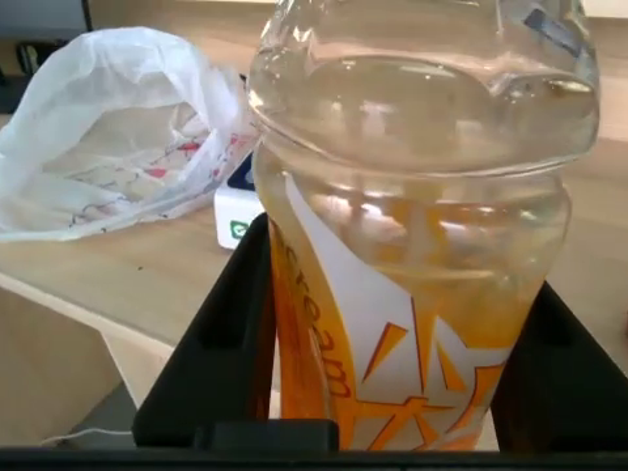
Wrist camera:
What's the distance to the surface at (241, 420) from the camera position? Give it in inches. 2.5 inches
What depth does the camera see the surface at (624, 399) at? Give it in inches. 2.6 inches
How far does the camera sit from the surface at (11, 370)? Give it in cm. 113.2 centimetres
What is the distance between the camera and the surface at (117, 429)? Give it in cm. 133.1 centimetres
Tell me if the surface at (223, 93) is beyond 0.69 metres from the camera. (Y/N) N
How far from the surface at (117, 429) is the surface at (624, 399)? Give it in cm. 152.3 centimetres
